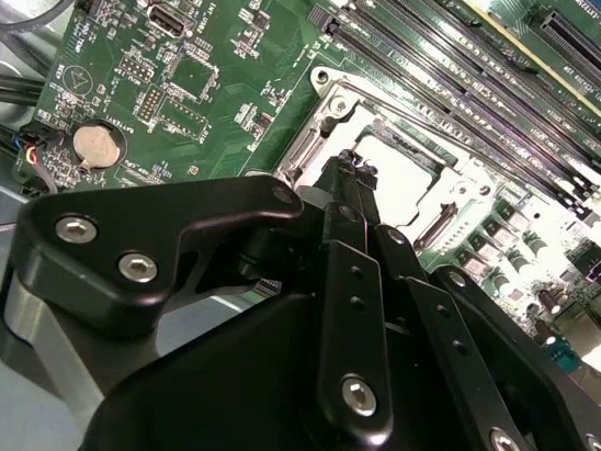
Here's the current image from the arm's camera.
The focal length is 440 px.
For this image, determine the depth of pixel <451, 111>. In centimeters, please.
18.3 cm
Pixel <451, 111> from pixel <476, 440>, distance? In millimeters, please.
148 mm
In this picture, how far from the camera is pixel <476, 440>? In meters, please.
0.065 m
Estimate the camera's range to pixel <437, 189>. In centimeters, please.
19.5 cm
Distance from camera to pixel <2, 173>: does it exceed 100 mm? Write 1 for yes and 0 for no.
1
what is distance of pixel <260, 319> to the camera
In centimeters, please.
8.0 cm
